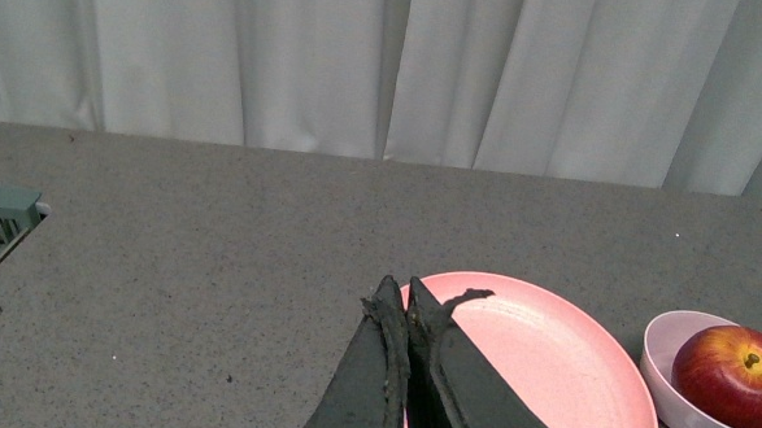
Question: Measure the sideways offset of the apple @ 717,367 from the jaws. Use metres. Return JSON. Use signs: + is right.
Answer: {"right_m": 0.261}

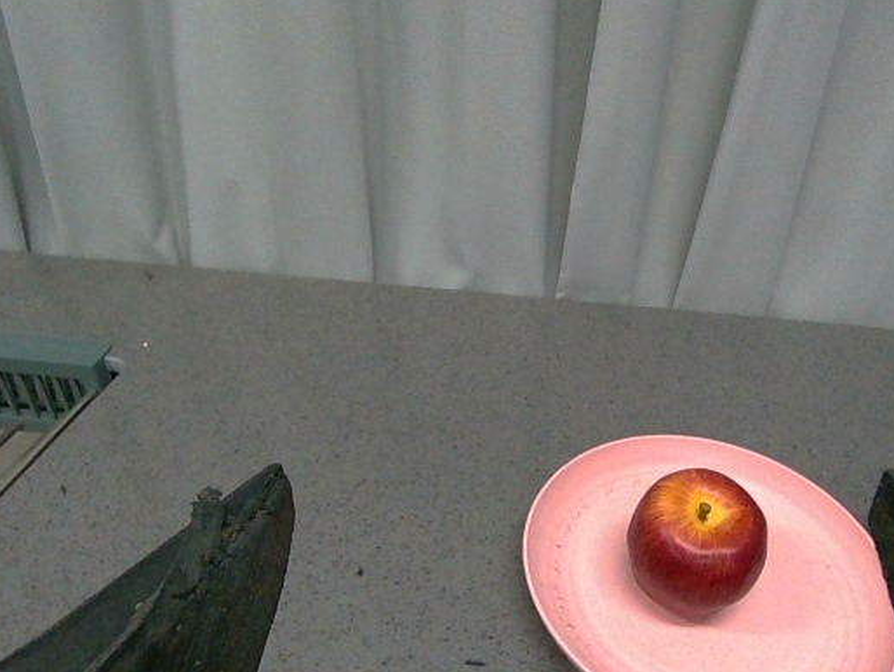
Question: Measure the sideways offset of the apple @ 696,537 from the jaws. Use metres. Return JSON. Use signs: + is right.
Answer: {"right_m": 0.091}

